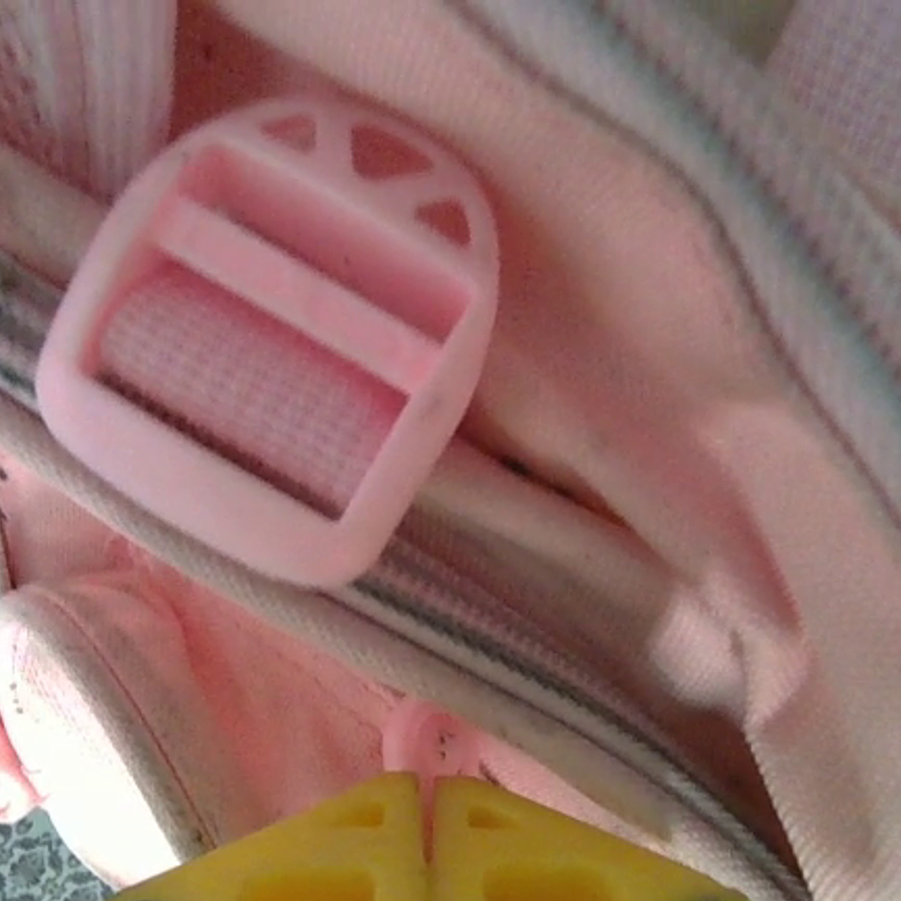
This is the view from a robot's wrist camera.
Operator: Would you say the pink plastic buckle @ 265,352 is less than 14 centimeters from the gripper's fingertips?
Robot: Yes.
